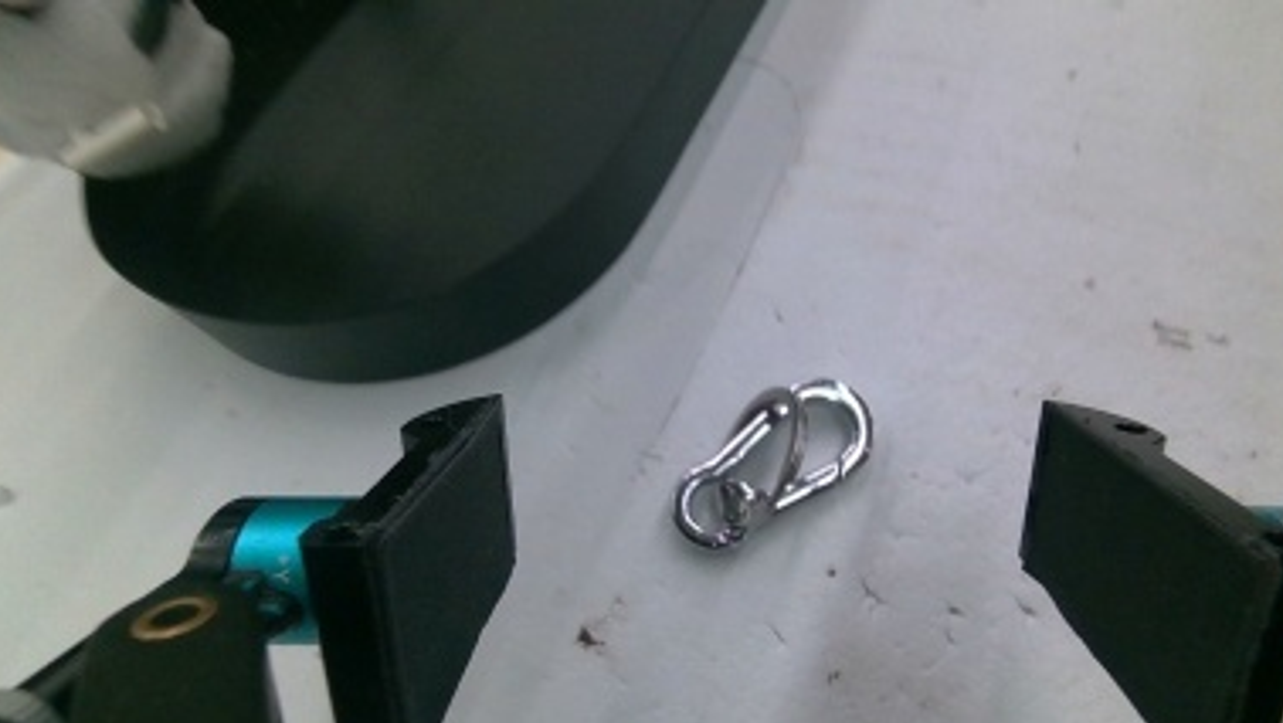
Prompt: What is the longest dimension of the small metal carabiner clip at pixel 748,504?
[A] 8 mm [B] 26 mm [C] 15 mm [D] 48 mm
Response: D

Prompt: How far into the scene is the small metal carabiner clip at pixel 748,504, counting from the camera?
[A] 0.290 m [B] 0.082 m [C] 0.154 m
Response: C

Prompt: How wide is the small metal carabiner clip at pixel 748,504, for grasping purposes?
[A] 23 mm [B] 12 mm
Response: A

